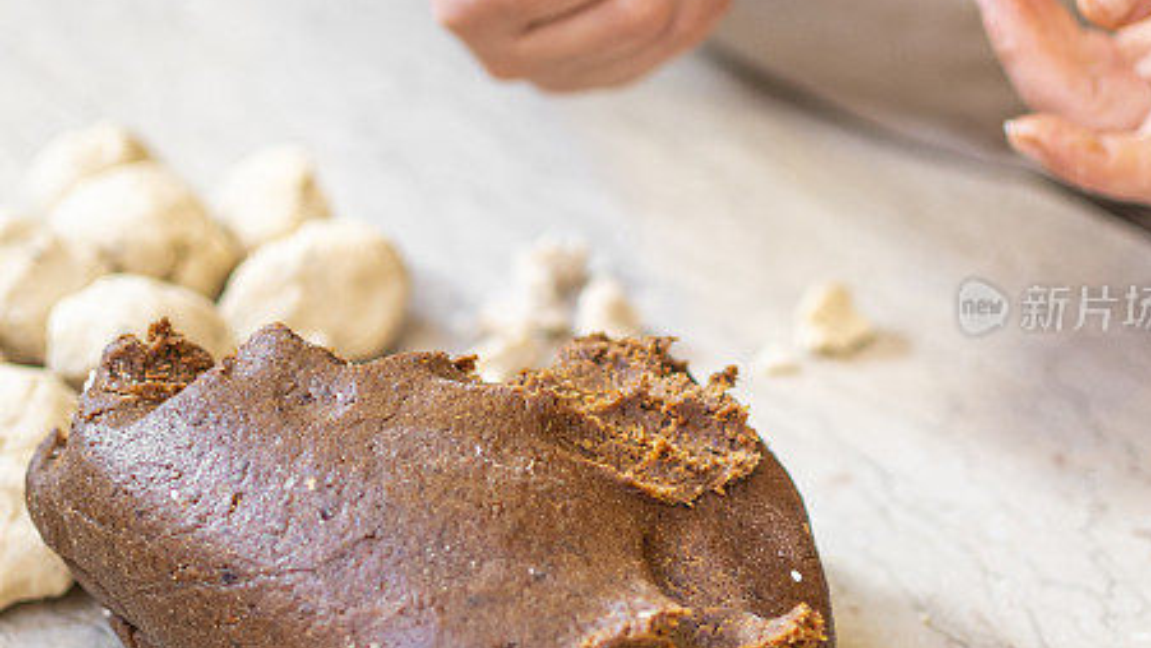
Input: Report the depth value at the white dough ball at (x=146, y=225).
Output: 0.86 metres
Input: How far is the brown dough lump at (x=458, y=585) from where the picture was taken?
Output: 0.69 metres
Input: From the image, estimate how long the white dough ball at (x=146, y=225) really is.
Output: 0.06 metres
